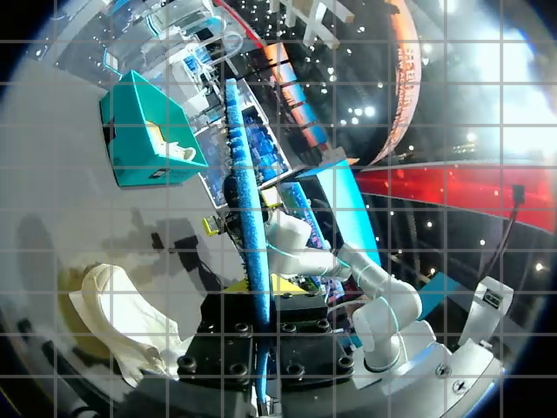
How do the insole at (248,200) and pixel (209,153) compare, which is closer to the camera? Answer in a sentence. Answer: The insole at (248,200) and pixel (209,153) differ in depth, and the closer of them is the insole at (248,200).
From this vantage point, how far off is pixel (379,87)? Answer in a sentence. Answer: The estimated depth of pixel (379,87) from the camera is 3.22 meters.
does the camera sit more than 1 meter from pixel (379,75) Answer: yes
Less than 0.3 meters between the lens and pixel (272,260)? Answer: no
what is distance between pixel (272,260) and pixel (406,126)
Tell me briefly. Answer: The distance from pixel (272,260) to pixel (406,126) is 4.70 meters.
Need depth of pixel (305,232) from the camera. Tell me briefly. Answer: Pixel (305,232) sits 0.49 meters from the camera.
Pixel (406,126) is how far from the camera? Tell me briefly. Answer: The depth of pixel (406,126) is 3.23 meters.
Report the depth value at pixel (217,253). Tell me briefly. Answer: Pixel (217,253) is at a depth of 0.73 meters.
